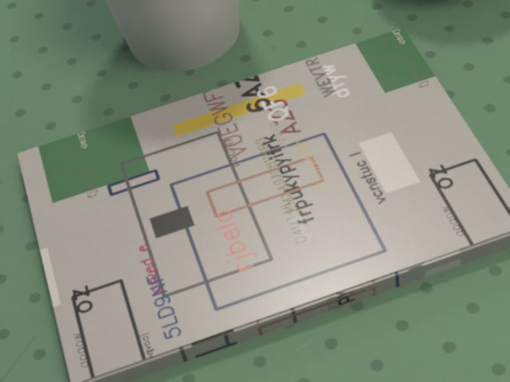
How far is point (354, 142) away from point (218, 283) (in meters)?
0.088

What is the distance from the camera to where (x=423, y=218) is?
16.32 inches

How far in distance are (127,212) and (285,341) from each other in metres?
0.090

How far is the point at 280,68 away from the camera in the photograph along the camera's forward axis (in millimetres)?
481

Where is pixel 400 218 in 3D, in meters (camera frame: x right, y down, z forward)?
(0.058, 0.011, 0.416)

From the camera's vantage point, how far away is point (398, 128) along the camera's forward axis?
1.467ft

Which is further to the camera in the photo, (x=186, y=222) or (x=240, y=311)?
(x=186, y=222)

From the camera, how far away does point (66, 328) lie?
0.404 metres

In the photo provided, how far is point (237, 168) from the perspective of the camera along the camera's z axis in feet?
1.460

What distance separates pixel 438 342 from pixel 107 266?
134 mm

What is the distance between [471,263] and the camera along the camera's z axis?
409 millimetres

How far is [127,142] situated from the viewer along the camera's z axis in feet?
1.521

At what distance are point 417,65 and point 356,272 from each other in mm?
116

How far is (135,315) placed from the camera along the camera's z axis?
1.324 ft

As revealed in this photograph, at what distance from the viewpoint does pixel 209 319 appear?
0.398m

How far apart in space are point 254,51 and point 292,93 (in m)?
0.046

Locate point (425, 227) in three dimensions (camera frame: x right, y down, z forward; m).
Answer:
(0.067, 0.014, 0.412)

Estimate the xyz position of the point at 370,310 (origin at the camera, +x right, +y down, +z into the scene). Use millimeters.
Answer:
(44, 46, 401)

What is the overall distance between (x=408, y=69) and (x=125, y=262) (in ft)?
0.506

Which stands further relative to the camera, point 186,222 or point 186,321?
point 186,222
